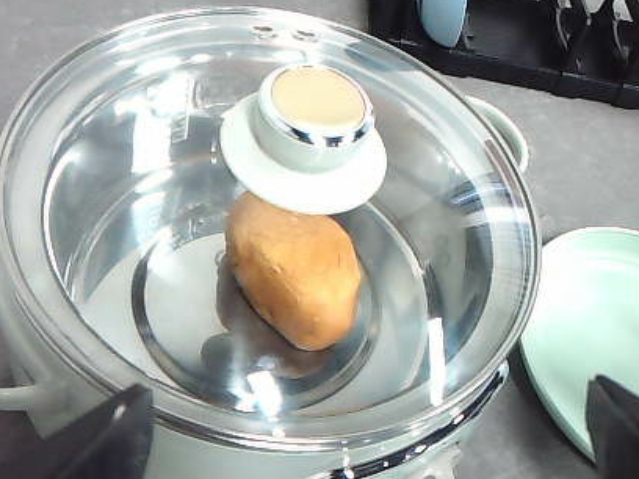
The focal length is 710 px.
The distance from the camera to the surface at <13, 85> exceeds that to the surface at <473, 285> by 158 millimetres.
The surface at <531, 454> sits 430 millimetres from the camera.
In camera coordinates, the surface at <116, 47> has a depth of 354 millimetres.
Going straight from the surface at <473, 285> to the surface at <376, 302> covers 74 millimetres.
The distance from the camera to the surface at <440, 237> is 408 millimetres.
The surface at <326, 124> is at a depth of 278 millimetres.
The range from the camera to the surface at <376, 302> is 419 millimetres.
